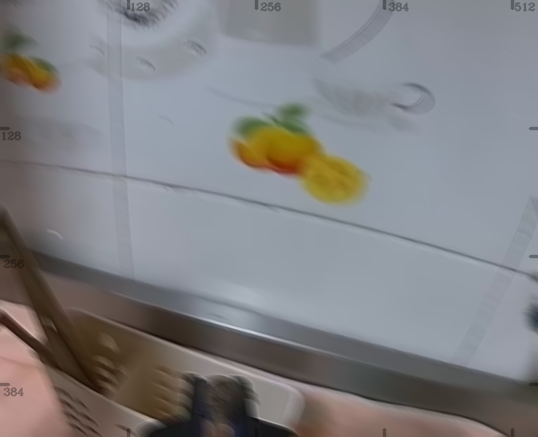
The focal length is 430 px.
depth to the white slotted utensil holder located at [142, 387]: 325 mm
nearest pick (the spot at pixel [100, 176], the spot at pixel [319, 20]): the spot at pixel [319, 20]
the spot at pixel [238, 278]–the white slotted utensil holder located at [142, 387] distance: 126 mm
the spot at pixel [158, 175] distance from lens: 348 mm
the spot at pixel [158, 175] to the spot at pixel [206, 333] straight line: 148 mm
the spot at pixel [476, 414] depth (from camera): 343 mm
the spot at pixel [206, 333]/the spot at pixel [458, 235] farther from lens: the spot at pixel [206, 333]
